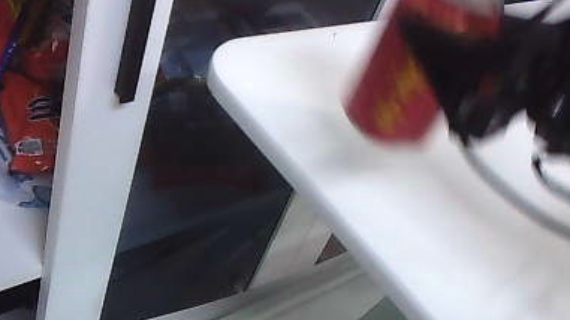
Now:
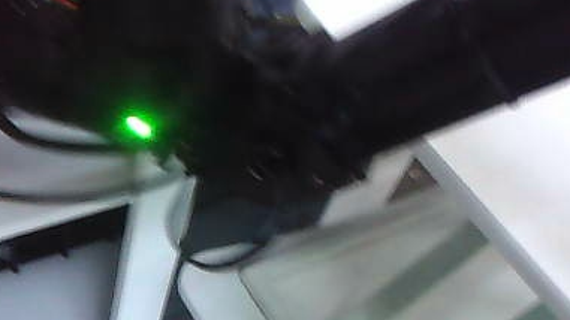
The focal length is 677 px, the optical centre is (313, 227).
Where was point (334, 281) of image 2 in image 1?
out of view
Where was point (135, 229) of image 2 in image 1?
[49, 300]
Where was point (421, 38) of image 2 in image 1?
moved
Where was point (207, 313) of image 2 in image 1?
out of view
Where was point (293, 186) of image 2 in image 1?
moved
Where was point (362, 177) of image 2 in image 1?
moved
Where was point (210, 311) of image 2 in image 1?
out of view
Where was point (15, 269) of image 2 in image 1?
out of view
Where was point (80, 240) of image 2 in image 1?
out of view
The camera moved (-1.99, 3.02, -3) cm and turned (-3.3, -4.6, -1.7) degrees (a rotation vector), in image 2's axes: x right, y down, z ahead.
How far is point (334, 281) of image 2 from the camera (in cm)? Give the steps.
Match in image 1: out of view, so can't triangulate
Depth by eye ≈ 84.3 cm
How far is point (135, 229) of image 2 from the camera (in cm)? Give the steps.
Match in image 1: (49, 300)
Lens distortion: small
With the camera's turn undone = (49, 300) rotated by (3.3, 4.6, 1.7) degrees = (109, 252)
Disparity in x = 109 − 135 = -26 px
Pixels from centre = 109 − 313 = -204 px
Depth = (focal length × move right − pixels from centre × move ahead) ÷ disparity = (677 × (-1.99) − (-204) × (-3)) ÷ (-26) = (-1347.23 − 612) ÷ (-26) = -1959.23 ÷ (-26) = 75.4 cm
